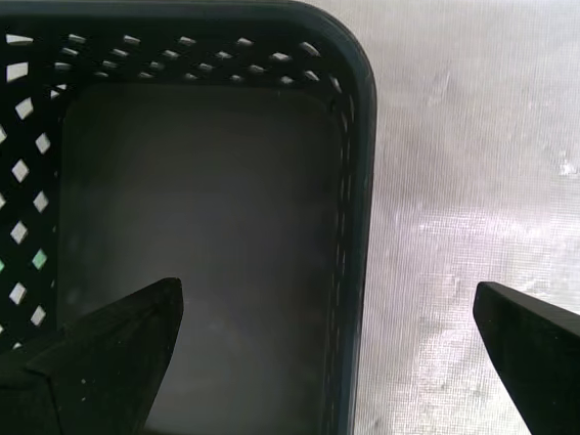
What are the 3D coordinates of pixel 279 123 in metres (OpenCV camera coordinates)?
(-0.004, -0.039, 0.164)

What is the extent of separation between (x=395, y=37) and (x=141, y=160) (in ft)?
0.38

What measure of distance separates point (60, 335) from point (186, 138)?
0.11m

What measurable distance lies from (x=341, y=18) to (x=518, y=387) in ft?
0.47

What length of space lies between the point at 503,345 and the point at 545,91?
0.370ft

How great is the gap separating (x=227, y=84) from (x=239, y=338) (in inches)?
4.19

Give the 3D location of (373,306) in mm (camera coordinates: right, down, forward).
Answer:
(35, 37, 164)

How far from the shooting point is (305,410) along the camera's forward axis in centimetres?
16.8

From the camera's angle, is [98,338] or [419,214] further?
[419,214]

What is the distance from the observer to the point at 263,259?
167 millimetres

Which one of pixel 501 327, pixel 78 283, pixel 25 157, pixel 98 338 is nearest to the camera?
pixel 98 338

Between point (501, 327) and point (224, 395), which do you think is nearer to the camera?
point (501, 327)

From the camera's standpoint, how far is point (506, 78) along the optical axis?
155 mm

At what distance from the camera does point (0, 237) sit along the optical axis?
0.15m

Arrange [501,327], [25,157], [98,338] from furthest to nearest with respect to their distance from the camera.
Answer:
[25,157]
[501,327]
[98,338]

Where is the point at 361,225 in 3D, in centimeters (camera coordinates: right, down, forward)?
(2.0, 0.2, 10.9)

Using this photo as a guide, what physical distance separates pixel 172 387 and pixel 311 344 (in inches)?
2.56

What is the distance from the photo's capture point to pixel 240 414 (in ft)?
0.56

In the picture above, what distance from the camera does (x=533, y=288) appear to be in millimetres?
157

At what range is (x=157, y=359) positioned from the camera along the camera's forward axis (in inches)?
3.58

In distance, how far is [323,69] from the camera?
12.9 cm

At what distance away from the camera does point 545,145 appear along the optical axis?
15.5cm

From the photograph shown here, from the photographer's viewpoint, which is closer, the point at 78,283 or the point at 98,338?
the point at 98,338
